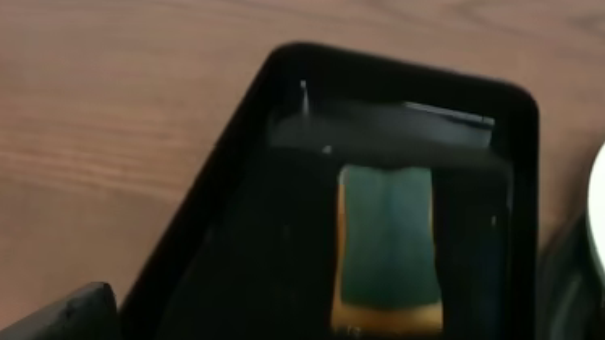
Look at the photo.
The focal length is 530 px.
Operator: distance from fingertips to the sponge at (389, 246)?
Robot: 7.2 in
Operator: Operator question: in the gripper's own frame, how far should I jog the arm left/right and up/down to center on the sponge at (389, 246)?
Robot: 0.7 in right, 4.1 in down
